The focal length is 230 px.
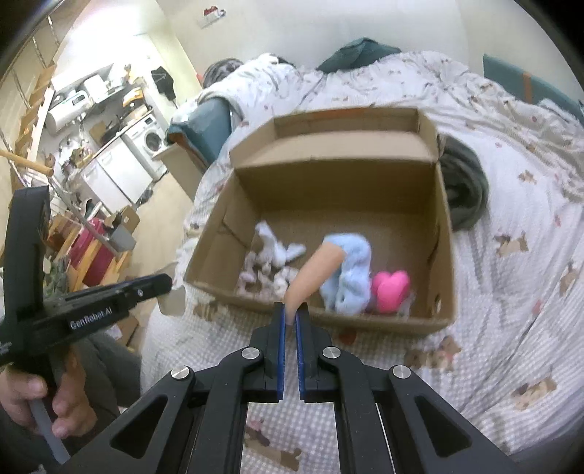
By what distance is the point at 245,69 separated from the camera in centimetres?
80.1

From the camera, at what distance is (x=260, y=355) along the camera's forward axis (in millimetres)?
77

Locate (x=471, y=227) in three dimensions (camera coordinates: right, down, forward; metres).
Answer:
(0.272, -0.038, 0.254)

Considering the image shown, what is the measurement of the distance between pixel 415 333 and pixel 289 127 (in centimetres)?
41.8

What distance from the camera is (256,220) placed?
0.376 metres

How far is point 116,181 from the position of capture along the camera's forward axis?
1.863 metres

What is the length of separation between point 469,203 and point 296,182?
0.260 m

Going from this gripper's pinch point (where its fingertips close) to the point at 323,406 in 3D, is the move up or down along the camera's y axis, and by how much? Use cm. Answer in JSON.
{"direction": "down", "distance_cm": 12.1}

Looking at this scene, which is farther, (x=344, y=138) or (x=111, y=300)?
(x=344, y=138)

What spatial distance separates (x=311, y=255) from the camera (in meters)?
0.318

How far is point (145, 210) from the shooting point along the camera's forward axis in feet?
6.549

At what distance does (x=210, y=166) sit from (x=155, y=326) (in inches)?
17.89

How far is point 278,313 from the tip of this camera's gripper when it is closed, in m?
0.023

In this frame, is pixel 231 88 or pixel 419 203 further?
pixel 231 88

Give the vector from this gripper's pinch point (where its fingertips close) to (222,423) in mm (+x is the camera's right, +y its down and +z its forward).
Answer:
(-19, 8, -85)

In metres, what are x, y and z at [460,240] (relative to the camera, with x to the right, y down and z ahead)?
(0.245, -0.019, 0.256)

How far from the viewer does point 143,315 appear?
1.071 m

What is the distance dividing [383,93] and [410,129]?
0.626 metres

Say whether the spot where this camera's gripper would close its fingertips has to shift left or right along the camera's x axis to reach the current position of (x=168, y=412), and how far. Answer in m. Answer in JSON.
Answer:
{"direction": "left", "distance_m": 0.035}

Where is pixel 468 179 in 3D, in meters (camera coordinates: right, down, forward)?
(0.258, -0.106, 0.236)

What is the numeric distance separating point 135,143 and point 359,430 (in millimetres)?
3067

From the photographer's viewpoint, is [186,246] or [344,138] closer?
[344,138]

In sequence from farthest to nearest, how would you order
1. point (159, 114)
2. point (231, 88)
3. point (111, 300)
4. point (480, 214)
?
1. point (159, 114)
2. point (231, 88)
3. point (480, 214)
4. point (111, 300)

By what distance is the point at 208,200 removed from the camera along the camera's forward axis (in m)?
0.515

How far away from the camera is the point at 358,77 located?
0.895 m

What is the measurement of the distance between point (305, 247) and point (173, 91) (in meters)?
3.511

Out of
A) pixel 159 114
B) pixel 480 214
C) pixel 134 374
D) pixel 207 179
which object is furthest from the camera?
pixel 159 114
